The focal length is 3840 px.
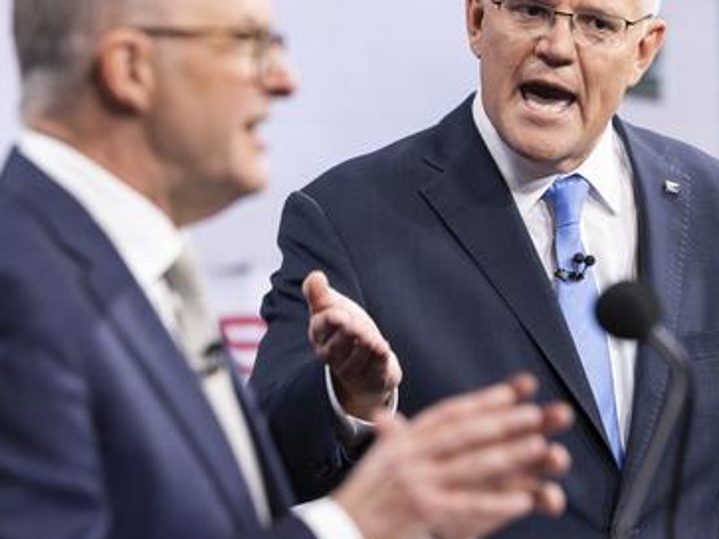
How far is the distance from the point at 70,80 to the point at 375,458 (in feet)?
1.28

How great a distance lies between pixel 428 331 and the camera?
459cm

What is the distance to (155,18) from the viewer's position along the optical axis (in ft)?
9.64

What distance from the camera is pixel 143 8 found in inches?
116

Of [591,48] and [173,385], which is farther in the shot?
[591,48]

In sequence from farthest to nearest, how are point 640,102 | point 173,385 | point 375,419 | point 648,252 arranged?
point 640,102, point 648,252, point 375,419, point 173,385

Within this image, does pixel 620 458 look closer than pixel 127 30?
No

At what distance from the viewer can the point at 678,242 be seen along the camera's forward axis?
4.83m

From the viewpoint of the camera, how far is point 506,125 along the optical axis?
4.73 meters

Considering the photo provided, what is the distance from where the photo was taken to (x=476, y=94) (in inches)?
196

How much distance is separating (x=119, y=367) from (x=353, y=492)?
0.20 metres

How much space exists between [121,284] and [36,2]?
23cm

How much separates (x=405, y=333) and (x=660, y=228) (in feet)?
1.36

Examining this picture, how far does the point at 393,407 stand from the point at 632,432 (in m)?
0.55

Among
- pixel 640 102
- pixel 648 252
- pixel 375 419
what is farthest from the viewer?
pixel 640 102

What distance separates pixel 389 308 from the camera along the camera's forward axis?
4607 mm

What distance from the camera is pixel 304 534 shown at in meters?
2.80

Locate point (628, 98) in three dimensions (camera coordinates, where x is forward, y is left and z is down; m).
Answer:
(8.70, -0.61, -0.39)

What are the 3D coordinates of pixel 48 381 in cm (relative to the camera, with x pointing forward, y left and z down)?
(272, 22, 8)

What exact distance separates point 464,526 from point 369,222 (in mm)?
1958

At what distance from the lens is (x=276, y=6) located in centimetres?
831

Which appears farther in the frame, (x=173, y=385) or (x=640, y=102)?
(x=640, y=102)

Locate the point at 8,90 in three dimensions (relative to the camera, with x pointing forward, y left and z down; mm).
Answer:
(8131, 740, -379)
